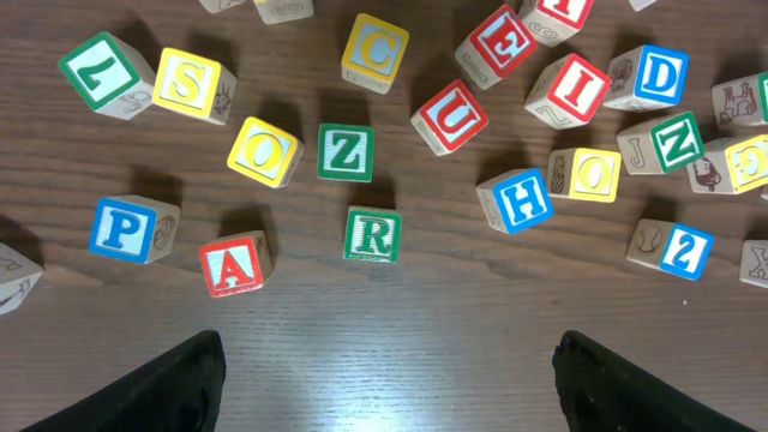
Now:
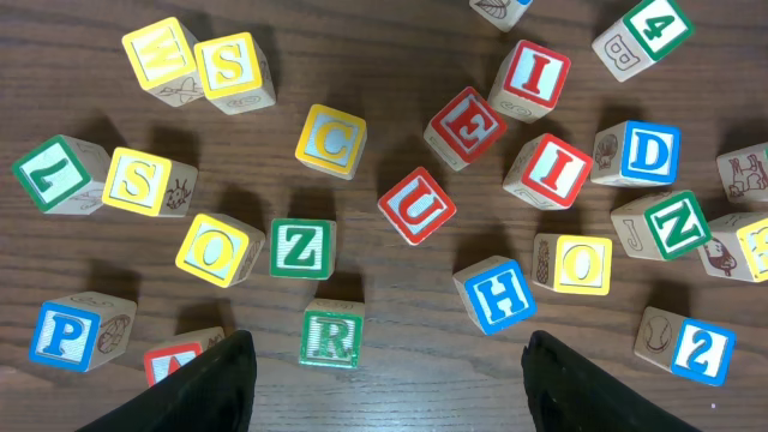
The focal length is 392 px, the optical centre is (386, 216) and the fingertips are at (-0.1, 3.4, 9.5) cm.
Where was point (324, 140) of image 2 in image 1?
[370, 49]
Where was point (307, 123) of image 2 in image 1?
[354, 31]
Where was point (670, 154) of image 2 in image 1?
[677, 77]
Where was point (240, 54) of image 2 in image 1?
out of view
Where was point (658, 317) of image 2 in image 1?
[650, 226]
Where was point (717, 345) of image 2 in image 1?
[698, 246]
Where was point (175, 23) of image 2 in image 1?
out of view
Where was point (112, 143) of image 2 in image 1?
[149, 48]
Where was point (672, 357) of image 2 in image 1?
[661, 256]
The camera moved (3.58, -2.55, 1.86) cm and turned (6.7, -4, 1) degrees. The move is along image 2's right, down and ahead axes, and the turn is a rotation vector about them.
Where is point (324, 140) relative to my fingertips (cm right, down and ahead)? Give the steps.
Same point in image 1: (370, 49)
Lens distortion: small
With the camera's turn undone = (370, 49) rotated by (-6.7, 4, -1) degrees = (395, 101)
Parallax in x = 395 - 324 = 71 px
Pixels from centre = 395 - 386 = 9 px
Depth = (focal length * move right - pixels from centre * move ahead) / parallax = (392 * 3.58 - 9 * 1.86) / 71 = (1403.36 - 16.74) / 71 = 1386.62 / 71 = 19.5 cm
Right of the camera = (x - centre x) * depth / focal length = (324 - 386) * 19.5 / 392 = -3.1 cm
Down from the camera = (y - centre y) * depth / focal length = (140 - 216) * 19.5 / 392 = -3.8 cm
Offset = (right, down, depth) - fingertips = (-3.1, -3.8, 19.5) - (-0.1, 3.4, 9.5) = (-3.0, -7.2, 10.0) cm
Would the fingertips close on that exact spot? no
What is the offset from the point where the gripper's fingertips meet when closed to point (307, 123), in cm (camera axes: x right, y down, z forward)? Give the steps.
Same point in image 1: (354, 31)
Lens distortion: small
With the camera's turn undone = (354, 31) rotated by (-6.7, 4, -1) degrees = (380, 85)
Parallax in x = 380 - 307 = 73 px
Pixels from centre = 380 - 386 = -6 px
Depth = (focal length * move right - pixels from centre * move ahead) / parallax = (392 * 3.58 - (-6) * 1.86) / 73 = (1403.36 - (-11.16)) / 73 = 1414.52 / 73 = 19.4 cm
Right of the camera = (x - centre x) * depth / focal length = (307 - 386) * 19.4 / 392 = -3.9 cm
Down from the camera = (y - centre y) * depth / focal length = (123 - 216) * 19.4 / 392 = -4.6 cm
Offset = (right, down, depth) - fingertips = (-3.9, -4.6, 19.4) - (-0.1, 3.4, 9.5) = (-3.8, -8.0, 9.9) cm
Would the fingertips close on that exact spot? no
